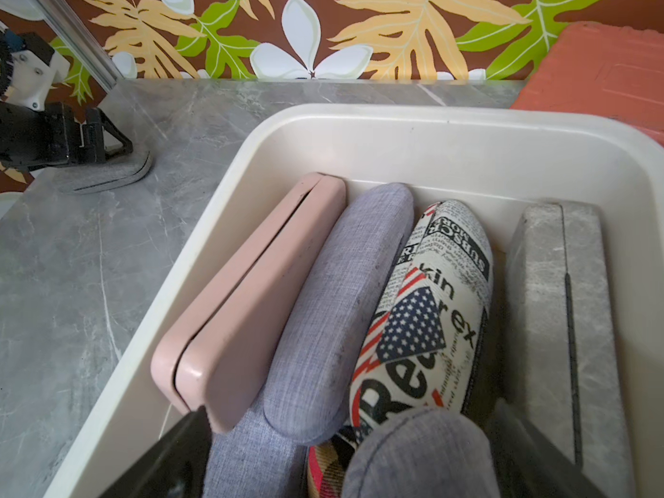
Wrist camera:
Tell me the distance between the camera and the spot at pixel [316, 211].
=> 8.1 in
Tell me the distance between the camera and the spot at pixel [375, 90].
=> 18.9 in
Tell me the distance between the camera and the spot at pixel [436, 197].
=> 8.8 in
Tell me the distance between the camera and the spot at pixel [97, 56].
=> 26.3 in
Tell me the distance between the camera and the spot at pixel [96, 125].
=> 16.1 in
